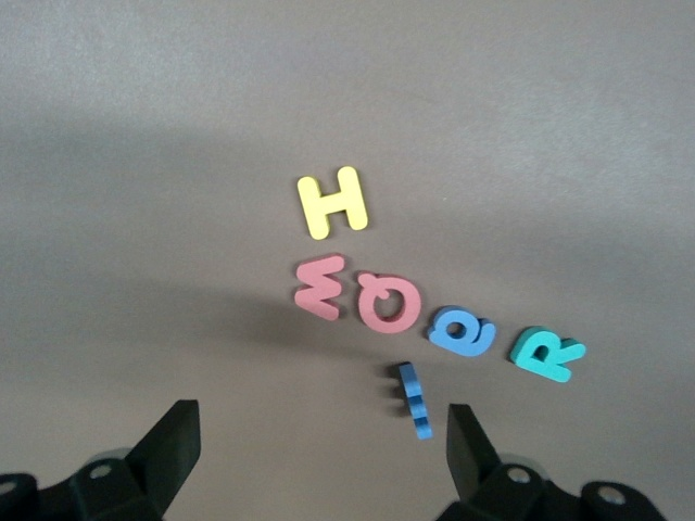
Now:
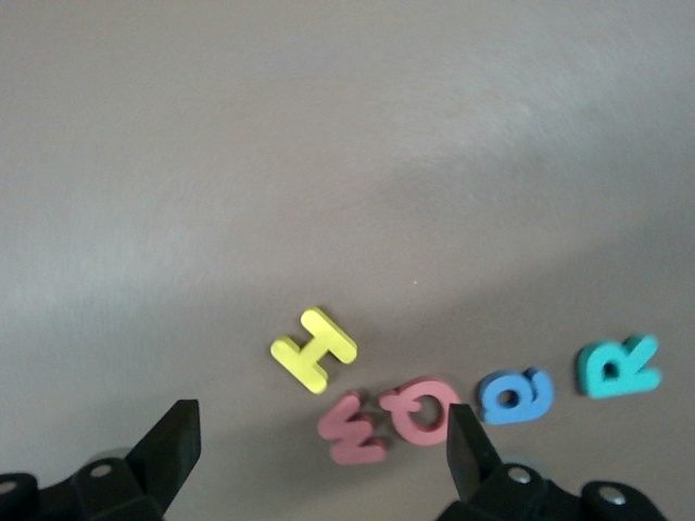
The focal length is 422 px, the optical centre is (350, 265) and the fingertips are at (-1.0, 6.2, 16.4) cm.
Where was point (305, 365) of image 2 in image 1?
[319, 211]
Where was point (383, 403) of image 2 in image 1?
[361, 278]
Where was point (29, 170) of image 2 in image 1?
out of view
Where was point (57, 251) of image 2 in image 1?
out of view
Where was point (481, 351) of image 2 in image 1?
[458, 283]
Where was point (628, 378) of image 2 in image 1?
[549, 364]
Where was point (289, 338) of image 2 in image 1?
[317, 181]
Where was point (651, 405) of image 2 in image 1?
[550, 391]
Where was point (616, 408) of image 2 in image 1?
[525, 380]
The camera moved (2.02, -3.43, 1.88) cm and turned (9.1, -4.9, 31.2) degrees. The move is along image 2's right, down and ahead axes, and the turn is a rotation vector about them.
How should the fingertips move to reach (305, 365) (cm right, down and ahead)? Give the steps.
In image 1: (319, 211)
Lens distortion: small
Without the rotation = (319, 211) rotated by (-9.1, 4.9, -31.2) degrees = (348, 289)
Disparity in y = 289 - 365 = -76 px
Pixels from centre = 289 - 265 = 24 px
Depth = (focal length * move down - pixels from centre * move ahead) / disparity = (422 * (-3.43) - 24 * 1.88) / (-76) = (-1447.46 - 45.12) / (-76) = -1492.58 / (-76) = 19.6 cm
Right of the camera = (x - centre x) * depth / focal length = (305 - 350) * 19.6 / 422 = -2.1 cm
Down from the camera = (y - centre y) * depth / focal length = (365 - 265) * 19.6 / 422 = 4.6 cm
Offset = (right, down, depth) - fingertips = (-2.1, 4.6, 19.6) - (-1.0, 6.2, 16.4) = (-1.1, -1.6, 3.2) cm
If I closed now, would that point be between the fingertips? no
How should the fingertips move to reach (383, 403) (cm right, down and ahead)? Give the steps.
In image 1: (361, 278)
Lens distortion: small
Without the rotation = (361, 278) rotated by (-9.1, 4.9, -31.2) degrees = (419, 325)
Disparity in y = 325 - 403 = -78 px
Pixels from centre = 325 - 265 = 60 px
Depth = (focal length * move down - pixels from centre * move ahead) / disparity = (422 * (-3.43) - 60 * 1.88) / (-78) = (-1447.46 - 112.8) / (-78) = -1560.26 / (-78) = 20.0 cm
Right of the camera = (x - centre x) * depth / focal length = (383 - 350) * 20.0 / 422 = 1.6 cm
Down from the camera = (y - centre y) * depth / focal length = (403 - 265) * 20.0 / 422 = 6.5 cm
Offset = (right, down, depth) - fingertips = (1.6, 6.5, 20.0) - (-1.0, 6.2, 16.4) = (2.6, 0.3, 3.6) cm
If I closed now, would that point be between the fingertips? no
